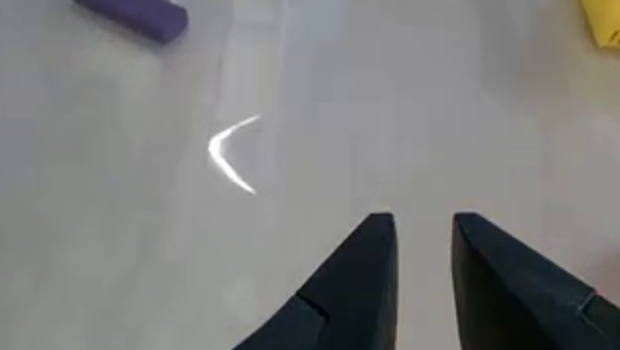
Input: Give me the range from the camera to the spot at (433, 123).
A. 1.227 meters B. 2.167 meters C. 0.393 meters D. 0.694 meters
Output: C
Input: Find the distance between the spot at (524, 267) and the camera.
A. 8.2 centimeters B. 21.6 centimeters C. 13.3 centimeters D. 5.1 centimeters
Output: A
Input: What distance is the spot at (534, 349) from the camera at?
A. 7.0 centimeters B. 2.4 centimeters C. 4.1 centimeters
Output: A
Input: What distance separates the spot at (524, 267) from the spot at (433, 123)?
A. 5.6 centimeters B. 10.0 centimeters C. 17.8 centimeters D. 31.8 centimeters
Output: D
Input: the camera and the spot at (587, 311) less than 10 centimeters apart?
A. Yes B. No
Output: A
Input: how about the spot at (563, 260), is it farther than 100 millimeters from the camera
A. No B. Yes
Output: B
